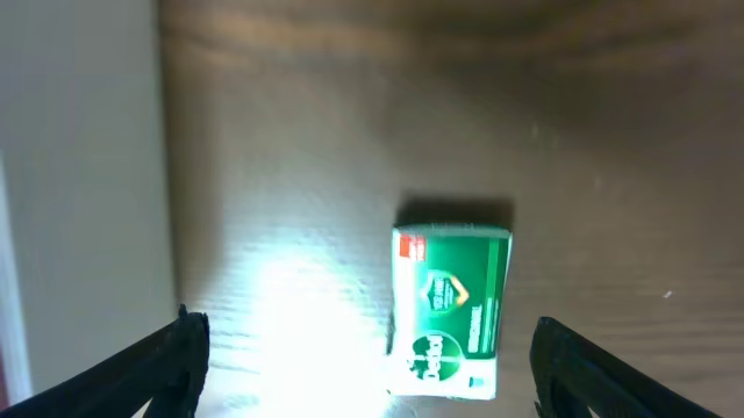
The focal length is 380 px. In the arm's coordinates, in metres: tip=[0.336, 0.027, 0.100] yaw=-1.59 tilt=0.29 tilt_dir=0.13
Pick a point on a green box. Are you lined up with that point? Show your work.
Green box: at (450, 257)
Where the gripper would land: (378, 243)
Gap right in the picture ≈ 0.034 m
Gap up in the picture ≈ 0.002 m
Picture right, in the arm's axes = (cos(yaw), sin(yaw)) = (cos(-1.59), sin(-1.59)) = (-0.019, -1.000)
Picture up, in the arm's axes = (-sin(yaw), cos(yaw)) = (1.000, -0.019)
Move = gap right * picture right + gap up * picture up = 0.034 * (-0.019, -1.000) + 0.002 * (1.000, -0.019) = (0.001, -0.034) m
New position = tip + move = (0.336, 0.027) + (0.001, -0.034) = (0.337, -0.007) m
Distance to move = sqrt(0.001^2 + (-0.034)^2) = 0.034 m
Lined up (within 0.02 m)? 0.034 >= 0.02, so no
